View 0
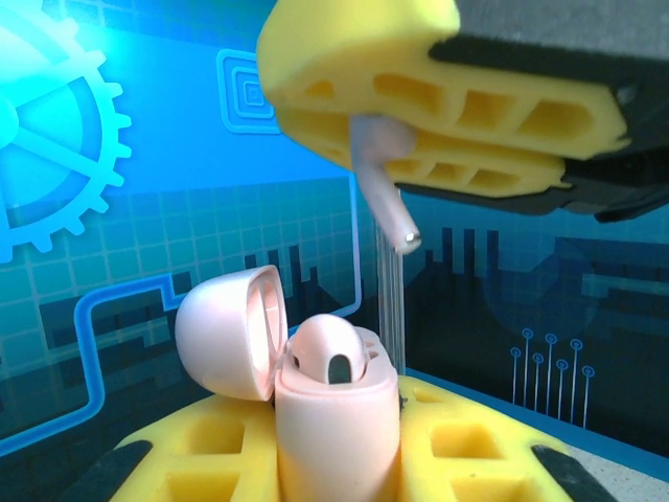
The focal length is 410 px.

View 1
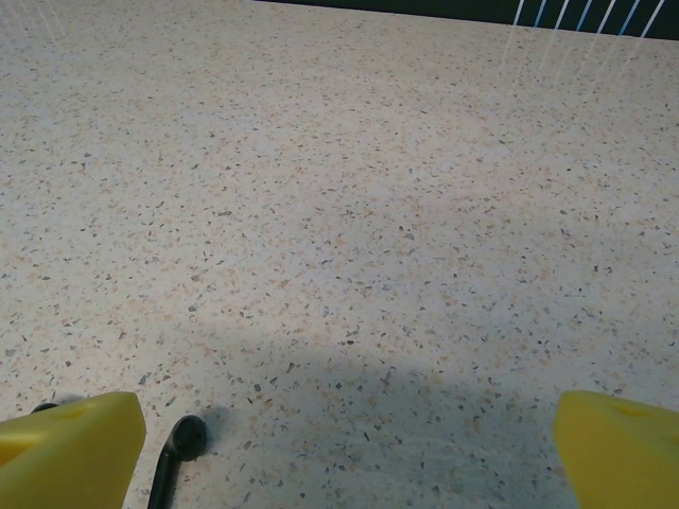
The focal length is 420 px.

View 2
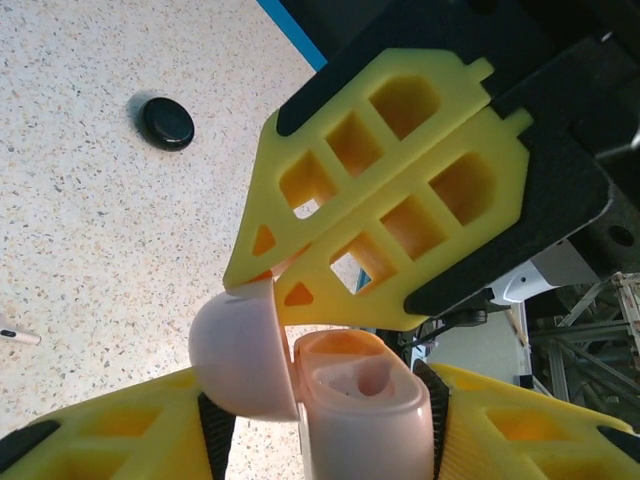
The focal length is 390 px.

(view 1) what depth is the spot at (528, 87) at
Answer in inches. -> 12.3 inches
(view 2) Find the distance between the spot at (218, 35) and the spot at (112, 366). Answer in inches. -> 14.6 inches
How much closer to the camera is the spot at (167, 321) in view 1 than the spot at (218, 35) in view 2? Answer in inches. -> 10.2 inches
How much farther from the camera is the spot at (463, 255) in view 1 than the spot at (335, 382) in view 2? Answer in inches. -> 5.8 inches
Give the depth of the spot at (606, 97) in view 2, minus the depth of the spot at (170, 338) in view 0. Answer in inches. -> -19.0 inches
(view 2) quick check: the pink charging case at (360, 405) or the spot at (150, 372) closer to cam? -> The pink charging case at (360, 405)
